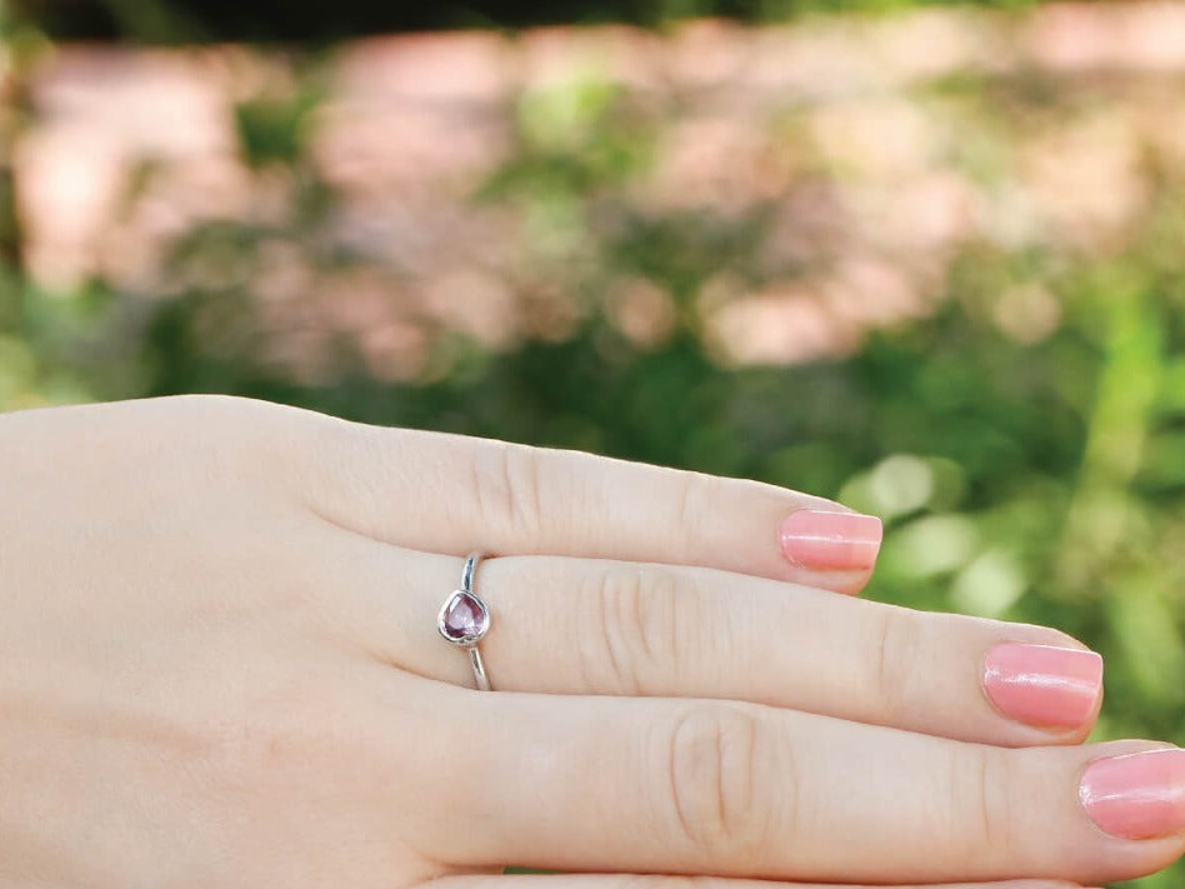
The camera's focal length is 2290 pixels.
Q1. Estimate the camera's range to the silver ring. (in millimeters) Roughly is fine. Return JSON.
A1. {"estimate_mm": 251}

Q2. Find the real distance, not the image one, between the silver ring seen at (466,620) and the spot at pixel (106,602). (in millimeters) Roughly is fine. Return JSON.
A2. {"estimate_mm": 39}

Q3. How far off is the spot at pixel (130,763) from whoever took this picture? (in millimeters) Roughly is fine. Return JSON.
A3. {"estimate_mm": 244}

Q4. what depth is the spot at pixel (531,645) at
(in millimeters) Roughly is fine. Return JSON.
A4. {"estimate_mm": 253}

Q5. What depth does the camera see the spot at pixel (106,602) at? (in millimeters) Roughly is fine. Return JSON.
A5. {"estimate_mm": 248}

Q6. Give me the depth of the spot at pixel (123,645). (in millimeters) Roughly is fine. Return JSON.
A6. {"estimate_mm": 247}

